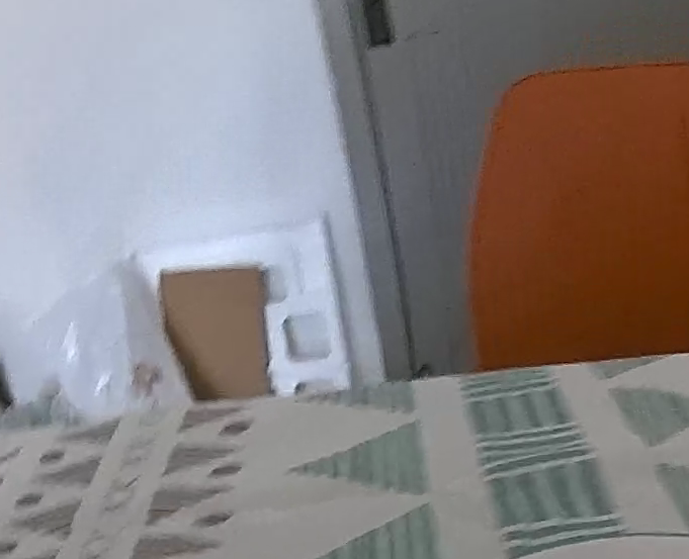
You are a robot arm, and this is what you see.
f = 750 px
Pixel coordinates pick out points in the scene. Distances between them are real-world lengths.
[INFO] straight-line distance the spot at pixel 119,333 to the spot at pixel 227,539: 1.29 m
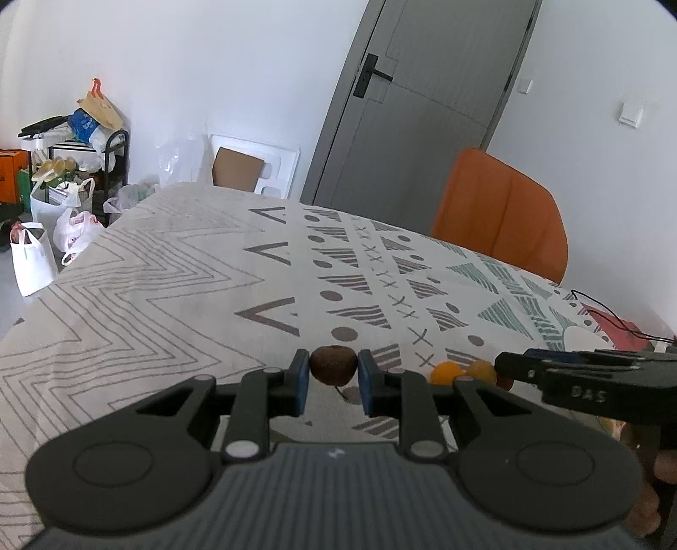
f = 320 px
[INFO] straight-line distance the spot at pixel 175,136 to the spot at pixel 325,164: 0.79 m
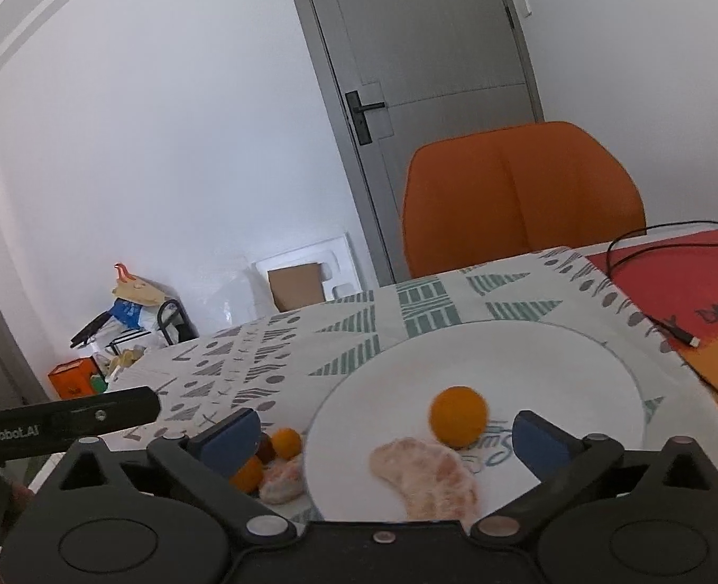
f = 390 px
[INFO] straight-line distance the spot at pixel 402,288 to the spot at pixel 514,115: 1.35 m
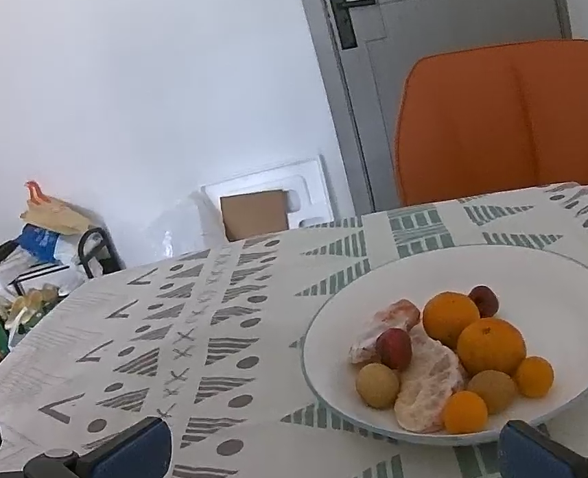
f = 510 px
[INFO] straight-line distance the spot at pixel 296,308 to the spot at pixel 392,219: 0.19 m
